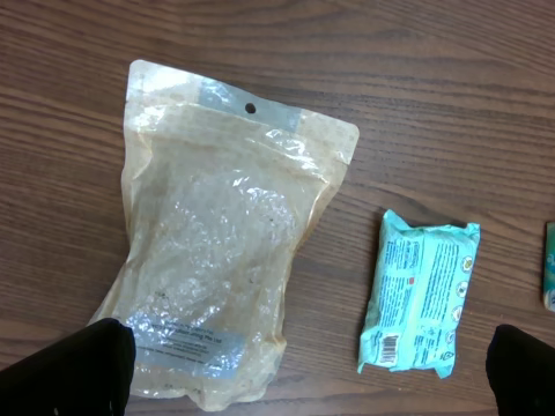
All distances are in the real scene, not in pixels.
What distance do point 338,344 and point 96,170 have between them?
8.88 inches

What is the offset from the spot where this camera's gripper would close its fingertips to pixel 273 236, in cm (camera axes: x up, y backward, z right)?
(1.5, -16.1, -0.9)

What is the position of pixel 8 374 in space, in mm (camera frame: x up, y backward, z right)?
(-29, -68, -46)

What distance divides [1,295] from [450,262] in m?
0.326

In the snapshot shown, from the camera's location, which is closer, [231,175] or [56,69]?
[231,175]

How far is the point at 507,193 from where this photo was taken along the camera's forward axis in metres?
0.296

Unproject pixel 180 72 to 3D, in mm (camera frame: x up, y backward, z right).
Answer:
(88, -248, -62)

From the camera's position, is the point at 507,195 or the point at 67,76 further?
the point at 507,195

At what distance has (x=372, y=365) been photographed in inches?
11.87

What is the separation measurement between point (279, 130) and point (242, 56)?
67 mm

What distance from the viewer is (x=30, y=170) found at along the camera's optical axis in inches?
10.88

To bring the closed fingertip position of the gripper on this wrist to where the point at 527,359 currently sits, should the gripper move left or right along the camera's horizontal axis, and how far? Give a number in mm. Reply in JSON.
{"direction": "right", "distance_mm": 47}

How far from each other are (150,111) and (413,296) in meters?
0.226

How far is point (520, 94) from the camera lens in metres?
0.290

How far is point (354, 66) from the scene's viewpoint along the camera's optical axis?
0.282 meters

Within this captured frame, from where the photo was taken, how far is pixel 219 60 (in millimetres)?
277

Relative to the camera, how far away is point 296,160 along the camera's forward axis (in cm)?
26.2

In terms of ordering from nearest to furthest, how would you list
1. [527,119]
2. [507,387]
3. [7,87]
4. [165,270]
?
1. [507,387]
2. [165,270]
3. [7,87]
4. [527,119]

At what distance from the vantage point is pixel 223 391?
0.877ft

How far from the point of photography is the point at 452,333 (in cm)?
27.9

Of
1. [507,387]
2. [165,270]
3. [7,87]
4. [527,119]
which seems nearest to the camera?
[507,387]

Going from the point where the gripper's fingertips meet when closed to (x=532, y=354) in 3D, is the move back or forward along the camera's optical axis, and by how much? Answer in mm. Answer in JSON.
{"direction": "back", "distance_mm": 21}

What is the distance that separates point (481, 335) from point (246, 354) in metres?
0.199

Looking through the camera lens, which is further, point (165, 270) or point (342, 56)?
point (342, 56)

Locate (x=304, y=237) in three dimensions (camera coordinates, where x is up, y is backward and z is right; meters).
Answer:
(-0.021, -0.267, 0.020)

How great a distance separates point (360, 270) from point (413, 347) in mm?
72

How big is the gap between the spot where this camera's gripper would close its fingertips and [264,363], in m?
0.189
